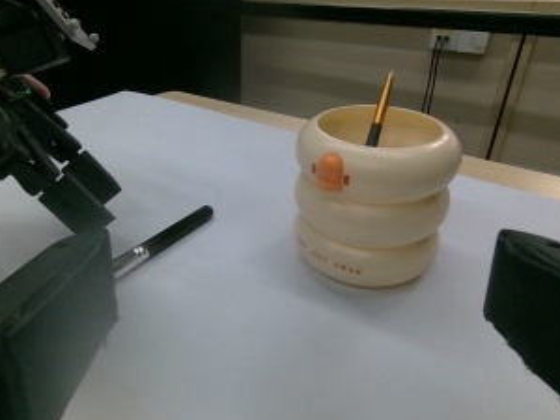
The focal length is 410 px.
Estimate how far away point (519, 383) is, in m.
0.208
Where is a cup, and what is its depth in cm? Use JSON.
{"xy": [372, 189], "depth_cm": 22.5}
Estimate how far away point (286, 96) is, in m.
1.721
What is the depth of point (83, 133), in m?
0.529
